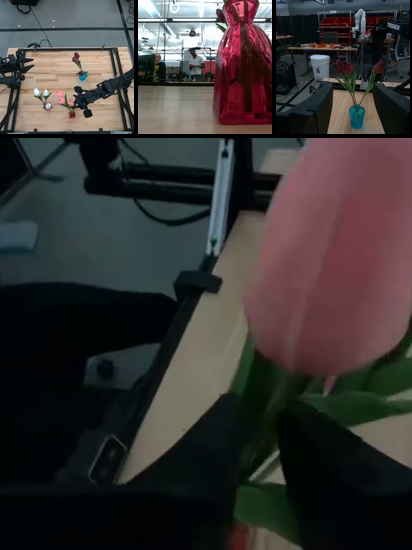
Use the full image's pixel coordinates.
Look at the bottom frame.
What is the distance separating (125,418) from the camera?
0.383 metres

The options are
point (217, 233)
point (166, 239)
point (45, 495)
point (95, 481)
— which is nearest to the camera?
point (45, 495)

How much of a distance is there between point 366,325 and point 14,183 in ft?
8.427

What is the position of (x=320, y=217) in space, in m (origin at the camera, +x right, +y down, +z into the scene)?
(0.023, -0.025, 0.072)

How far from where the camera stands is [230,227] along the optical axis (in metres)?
0.542

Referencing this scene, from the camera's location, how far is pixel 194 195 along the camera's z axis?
1.921 ft

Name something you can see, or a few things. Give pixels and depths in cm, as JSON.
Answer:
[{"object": "green stem", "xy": [259, 425], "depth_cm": 10.5}]

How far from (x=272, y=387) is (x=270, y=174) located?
0.560 m

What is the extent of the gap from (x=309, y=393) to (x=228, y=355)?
12.32 inches

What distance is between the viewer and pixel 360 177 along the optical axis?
6.9 centimetres

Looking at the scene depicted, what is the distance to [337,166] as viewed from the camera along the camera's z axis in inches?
2.76

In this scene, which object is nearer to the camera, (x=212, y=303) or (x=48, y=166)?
(x=212, y=303)

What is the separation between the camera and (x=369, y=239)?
70 mm

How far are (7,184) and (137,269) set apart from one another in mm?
1095

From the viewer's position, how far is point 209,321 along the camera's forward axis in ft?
1.479

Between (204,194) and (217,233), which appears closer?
(217,233)

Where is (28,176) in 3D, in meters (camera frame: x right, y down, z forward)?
(-1.052, -1.000, 2.263)

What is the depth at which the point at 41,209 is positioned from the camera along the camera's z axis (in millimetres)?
2082
